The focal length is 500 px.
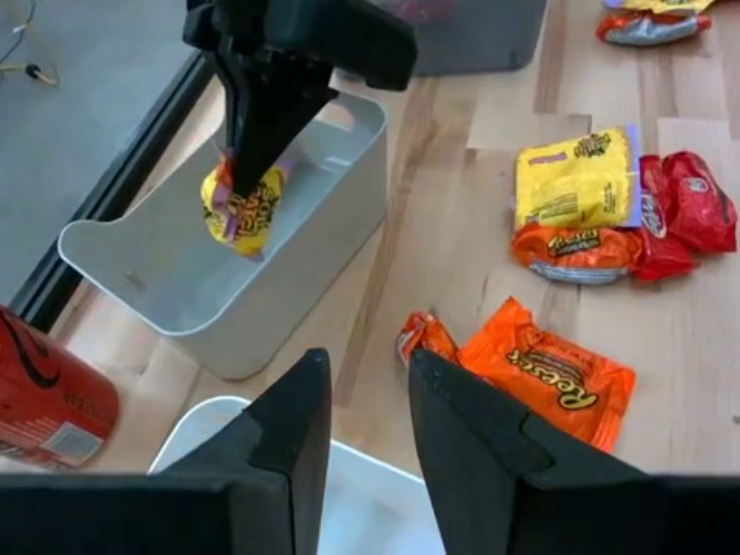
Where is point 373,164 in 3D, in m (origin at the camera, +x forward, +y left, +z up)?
(0.315, -0.002, 0.071)

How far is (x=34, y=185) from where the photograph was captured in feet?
6.156

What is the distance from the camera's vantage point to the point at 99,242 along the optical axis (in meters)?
0.315

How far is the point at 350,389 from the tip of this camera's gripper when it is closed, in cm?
19.7

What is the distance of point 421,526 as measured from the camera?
251 millimetres

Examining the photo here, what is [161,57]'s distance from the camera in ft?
7.312

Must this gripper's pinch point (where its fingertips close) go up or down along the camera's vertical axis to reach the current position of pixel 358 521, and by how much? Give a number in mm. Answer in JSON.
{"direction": "down", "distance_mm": 106}

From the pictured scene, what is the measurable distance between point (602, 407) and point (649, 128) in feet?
0.742

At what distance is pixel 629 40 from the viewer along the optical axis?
16.92 inches

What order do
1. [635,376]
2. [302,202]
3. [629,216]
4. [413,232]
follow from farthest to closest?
[302,202], [413,232], [629,216], [635,376]

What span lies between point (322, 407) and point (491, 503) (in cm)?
2.9

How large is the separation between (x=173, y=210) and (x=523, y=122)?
27.8cm

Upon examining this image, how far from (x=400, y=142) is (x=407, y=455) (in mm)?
249

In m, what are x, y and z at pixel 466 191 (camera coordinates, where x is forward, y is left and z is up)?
(0.374, -0.069, 0.063)

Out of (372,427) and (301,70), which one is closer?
(301,70)

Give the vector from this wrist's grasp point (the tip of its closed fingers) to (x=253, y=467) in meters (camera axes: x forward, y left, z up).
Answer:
(-0.052, 0.014, -0.002)

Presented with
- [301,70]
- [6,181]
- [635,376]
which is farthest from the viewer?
[6,181]

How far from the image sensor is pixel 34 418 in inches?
9.52

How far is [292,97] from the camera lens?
0.271 metres

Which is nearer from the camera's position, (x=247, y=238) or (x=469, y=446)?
(x=469, y=446)

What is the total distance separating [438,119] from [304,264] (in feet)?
0.660

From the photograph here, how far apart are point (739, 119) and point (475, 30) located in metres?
0.199

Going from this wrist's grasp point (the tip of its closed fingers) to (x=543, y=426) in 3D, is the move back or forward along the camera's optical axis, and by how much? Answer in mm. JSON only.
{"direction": "back", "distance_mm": 37}

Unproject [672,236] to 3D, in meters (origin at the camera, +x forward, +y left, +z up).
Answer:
(0.315, -0.181, 0.025)

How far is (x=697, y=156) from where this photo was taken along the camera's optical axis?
0.342m

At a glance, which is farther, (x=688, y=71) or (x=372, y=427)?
(x=688, y=71)

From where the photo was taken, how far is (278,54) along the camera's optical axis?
0.249 metres
